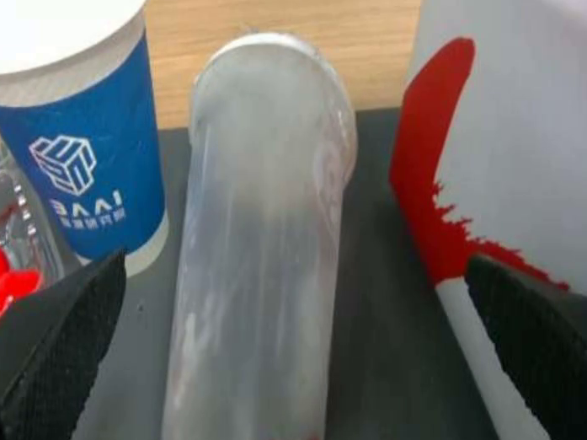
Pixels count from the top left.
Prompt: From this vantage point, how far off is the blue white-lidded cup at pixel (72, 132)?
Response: It's 16.4 centimetres away.

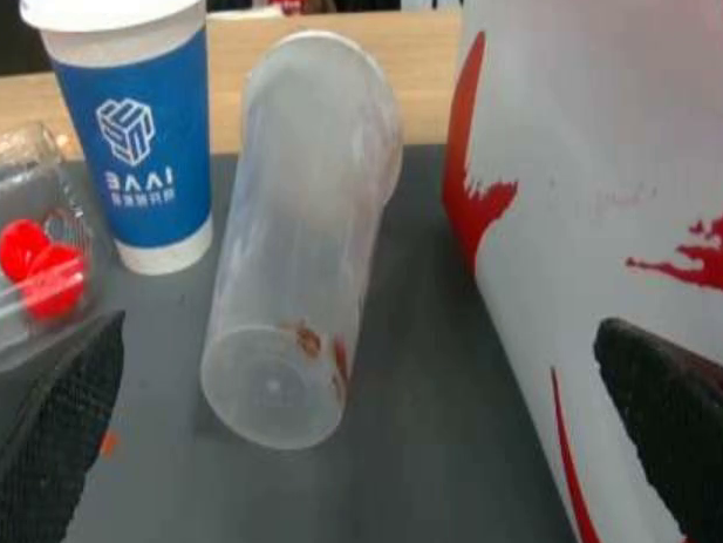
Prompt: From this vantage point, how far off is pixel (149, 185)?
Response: It's 30.9 centimetres away.

